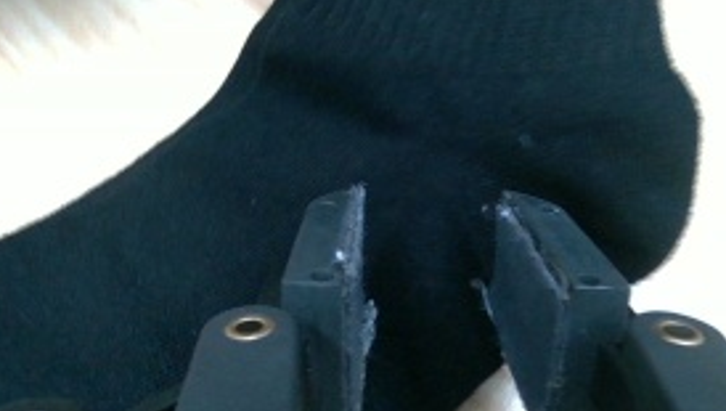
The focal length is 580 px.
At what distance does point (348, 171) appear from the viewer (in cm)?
11.4

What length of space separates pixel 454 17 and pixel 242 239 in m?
0.066

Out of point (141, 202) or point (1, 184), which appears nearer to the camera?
point (141, 202)

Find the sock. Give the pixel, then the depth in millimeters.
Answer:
[459,62], 122 millimeters

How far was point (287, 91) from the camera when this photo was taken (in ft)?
0.418

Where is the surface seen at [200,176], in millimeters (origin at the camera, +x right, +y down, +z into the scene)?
(-32, -6, 115)

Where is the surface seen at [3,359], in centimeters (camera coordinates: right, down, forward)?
(-6.0, 2.6, 9.7)

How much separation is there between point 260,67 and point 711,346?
0.340ft

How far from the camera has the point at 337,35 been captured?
0.127m

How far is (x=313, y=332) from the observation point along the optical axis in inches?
2.74

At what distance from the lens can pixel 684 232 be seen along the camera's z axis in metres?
0.114

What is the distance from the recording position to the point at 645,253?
102mm

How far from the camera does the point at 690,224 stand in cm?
11.8

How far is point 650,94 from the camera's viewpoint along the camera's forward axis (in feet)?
0.387

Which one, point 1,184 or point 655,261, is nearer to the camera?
point 655,261

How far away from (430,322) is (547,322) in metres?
0.027

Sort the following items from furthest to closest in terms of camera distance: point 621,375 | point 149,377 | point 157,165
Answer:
point 157,165 > point 149,377 > point 621,375

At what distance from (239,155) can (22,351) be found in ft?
0.169
